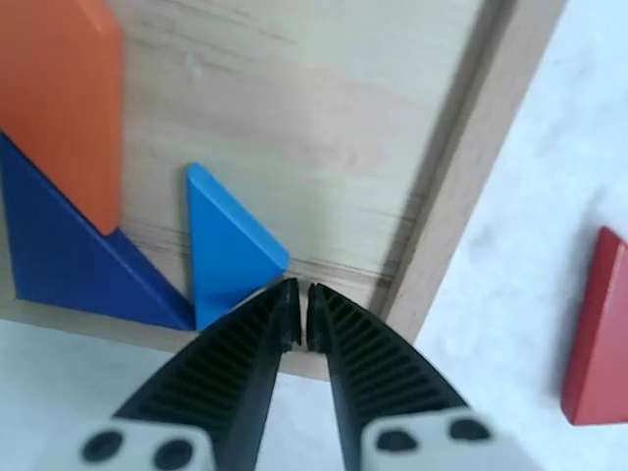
Where in the image do you see the square wooden tray, and how far from the camera (in inches)? If something is missing from the image, reply 'can't see it'.
(x=461, y=168), 4.1 in
How far is it from the spot at pixel (x=365, y=157) over to the spot at pixel (x=183, y=222)? Use inches.
2.0
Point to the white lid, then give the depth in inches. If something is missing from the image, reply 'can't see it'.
can't see it
Can you see the dark blue triangle? Yes or no?
yes
From where this photo was taken, how far away is the light blue triangle? Use inches. If something is missing from the image, reply 'can't see it'.
4.5
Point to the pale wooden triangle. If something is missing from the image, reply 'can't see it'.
can't see it
What is the distance between the camera and the spot at pixel (x=20, y=334)? Use inches.
5.6
